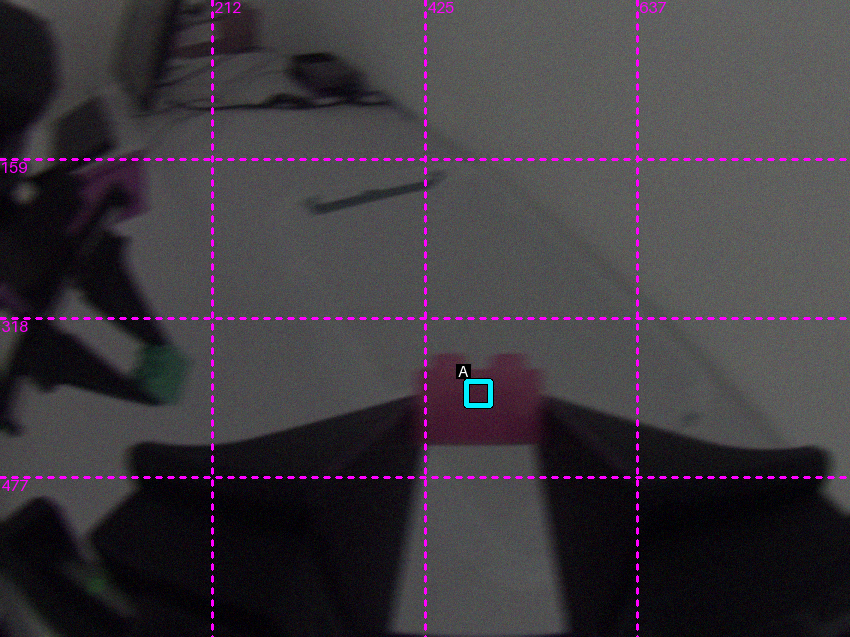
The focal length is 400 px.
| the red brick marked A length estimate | 3.2 cm |
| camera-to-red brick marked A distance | 9.9 cm |
